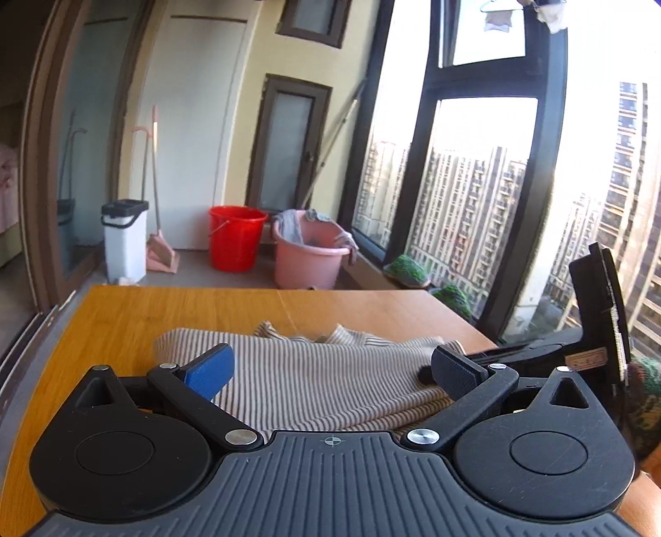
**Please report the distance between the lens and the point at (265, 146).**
approx. 176.5 cm

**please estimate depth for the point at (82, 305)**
approx. 26.8 cm

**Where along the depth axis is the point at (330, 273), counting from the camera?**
approx. 154.8 cm

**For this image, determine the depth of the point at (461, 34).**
approx. 100.9 cm

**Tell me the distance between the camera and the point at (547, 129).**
approx. 67.7 cm

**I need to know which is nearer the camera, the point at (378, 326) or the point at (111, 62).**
the point at (378, 326)

